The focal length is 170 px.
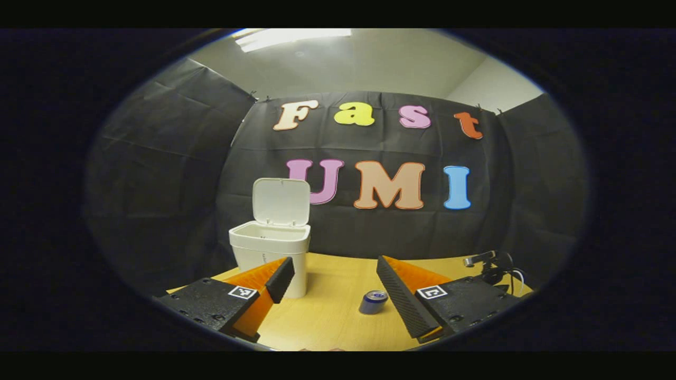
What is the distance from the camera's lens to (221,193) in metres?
0.881

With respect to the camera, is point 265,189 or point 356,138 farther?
point 356,138

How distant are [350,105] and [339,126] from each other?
0.620 ft

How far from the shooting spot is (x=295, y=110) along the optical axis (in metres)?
0.930

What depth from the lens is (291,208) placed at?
518mm

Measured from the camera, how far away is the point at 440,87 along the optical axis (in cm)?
135.8

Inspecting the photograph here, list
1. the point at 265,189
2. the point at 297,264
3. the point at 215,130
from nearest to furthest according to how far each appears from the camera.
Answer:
the point at 297,264 < the point at 265,189 < the point at 215,130

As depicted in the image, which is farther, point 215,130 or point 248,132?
point 248,132

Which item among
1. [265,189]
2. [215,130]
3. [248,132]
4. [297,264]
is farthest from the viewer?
[248,132]

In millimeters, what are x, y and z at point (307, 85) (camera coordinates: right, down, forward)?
(-396, -1580, 1734)

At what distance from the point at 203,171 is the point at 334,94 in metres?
0.973

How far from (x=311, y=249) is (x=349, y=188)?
0.437m

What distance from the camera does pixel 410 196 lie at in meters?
0.762

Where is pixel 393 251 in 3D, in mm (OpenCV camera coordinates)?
(291, 358, 793)

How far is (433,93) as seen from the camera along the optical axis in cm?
152.3

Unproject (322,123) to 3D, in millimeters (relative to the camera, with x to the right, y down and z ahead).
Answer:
(-89, -446, 880)

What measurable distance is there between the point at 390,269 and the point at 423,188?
75.7 centimetres

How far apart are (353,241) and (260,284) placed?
78.9 cm

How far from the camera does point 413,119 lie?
2.590ft

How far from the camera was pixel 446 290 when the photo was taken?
0.061m

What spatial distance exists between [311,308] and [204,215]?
34.20 inches

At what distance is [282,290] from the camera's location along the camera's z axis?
0.339 feet

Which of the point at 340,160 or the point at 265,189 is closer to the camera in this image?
the point at 265,189
